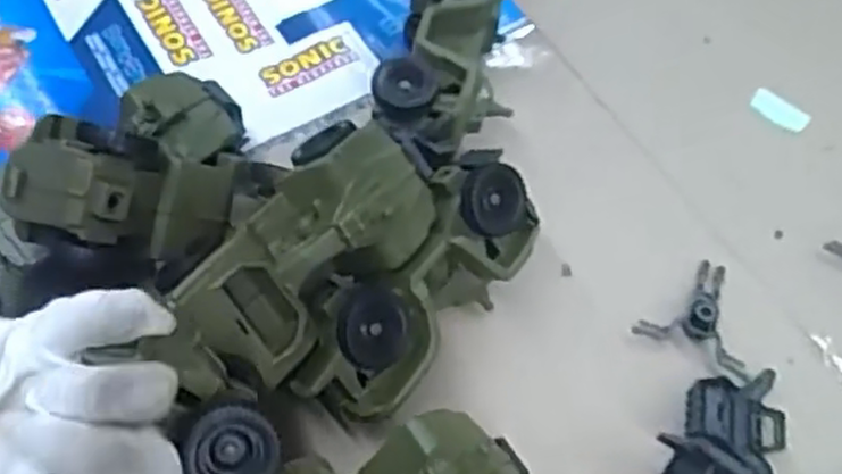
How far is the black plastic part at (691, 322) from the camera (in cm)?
56.5
